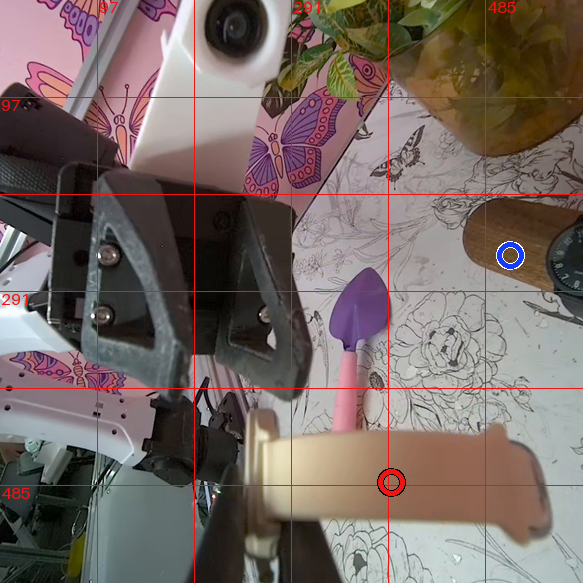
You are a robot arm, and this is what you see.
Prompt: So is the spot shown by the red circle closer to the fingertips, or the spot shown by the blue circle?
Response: the spot shown by the red circle

